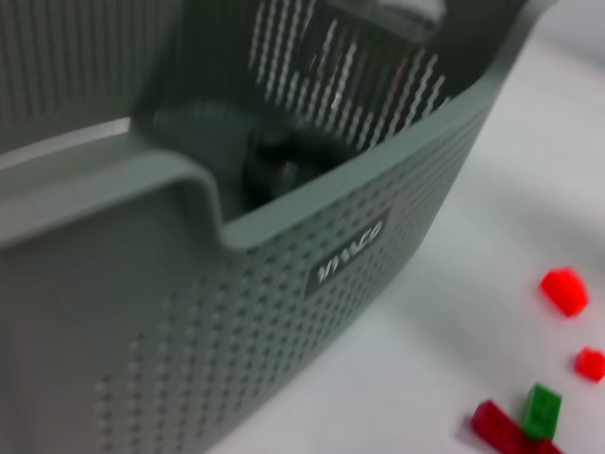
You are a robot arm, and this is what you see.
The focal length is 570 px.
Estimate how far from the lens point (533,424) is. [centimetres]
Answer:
It's about 30.7 centimetres away.
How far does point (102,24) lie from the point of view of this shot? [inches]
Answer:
Approximately 15.1 inches.
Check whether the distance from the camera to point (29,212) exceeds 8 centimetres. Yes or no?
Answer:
Yes.
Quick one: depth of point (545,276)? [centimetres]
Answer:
Point (545,276) sits about 40.5 centimetres away.
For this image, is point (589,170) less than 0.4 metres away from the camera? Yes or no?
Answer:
No.
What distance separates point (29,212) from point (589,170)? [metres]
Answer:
Just about 0.577 metres.
